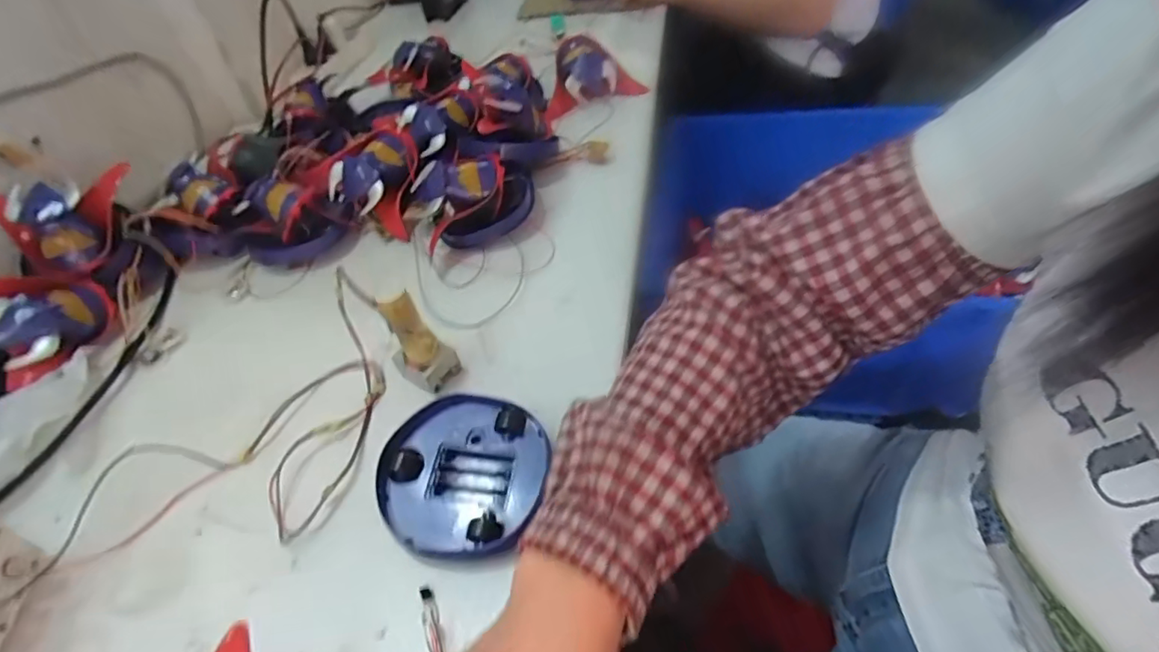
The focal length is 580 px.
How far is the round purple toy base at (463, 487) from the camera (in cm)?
37.9
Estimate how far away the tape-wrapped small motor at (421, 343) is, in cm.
43.2
